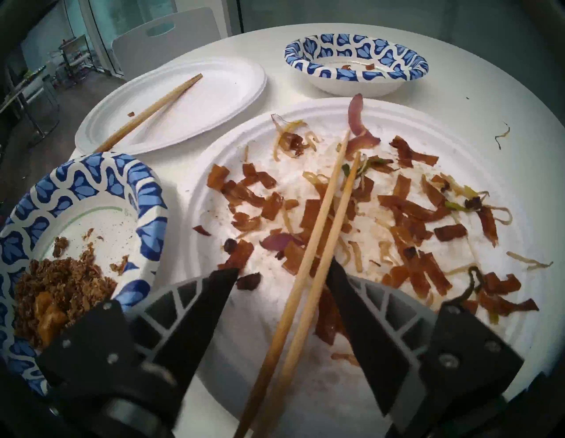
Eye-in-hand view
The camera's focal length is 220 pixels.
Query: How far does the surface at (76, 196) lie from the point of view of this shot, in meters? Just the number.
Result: 0.155
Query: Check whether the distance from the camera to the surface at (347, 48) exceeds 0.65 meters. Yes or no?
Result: No.
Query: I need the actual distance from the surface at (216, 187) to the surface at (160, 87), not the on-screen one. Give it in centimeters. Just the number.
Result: 28.8
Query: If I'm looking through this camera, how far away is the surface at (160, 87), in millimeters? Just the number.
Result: 319
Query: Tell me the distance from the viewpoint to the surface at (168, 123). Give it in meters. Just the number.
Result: 0.243
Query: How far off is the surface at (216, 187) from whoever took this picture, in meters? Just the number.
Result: 0.159
